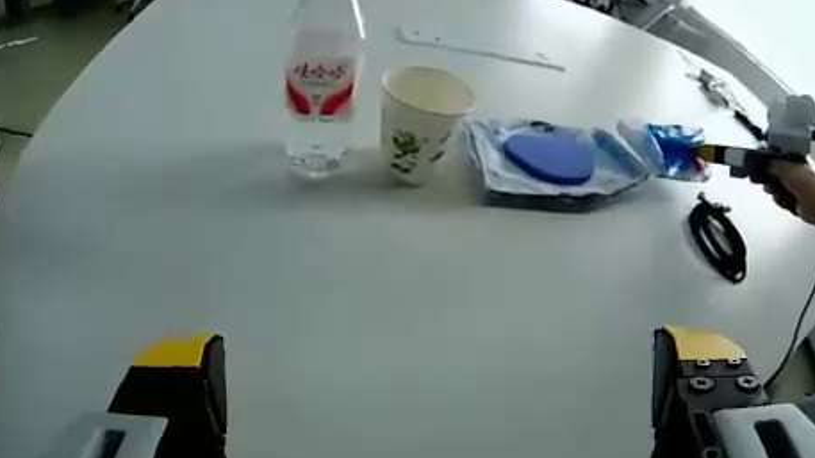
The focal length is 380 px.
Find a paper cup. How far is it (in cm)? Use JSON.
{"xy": [432, 125], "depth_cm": 26.9}
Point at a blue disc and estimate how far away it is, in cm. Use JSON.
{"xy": [559, 157], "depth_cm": 37.8}
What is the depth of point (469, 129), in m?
0.361
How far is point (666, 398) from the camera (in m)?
0.074
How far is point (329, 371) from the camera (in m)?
0.191
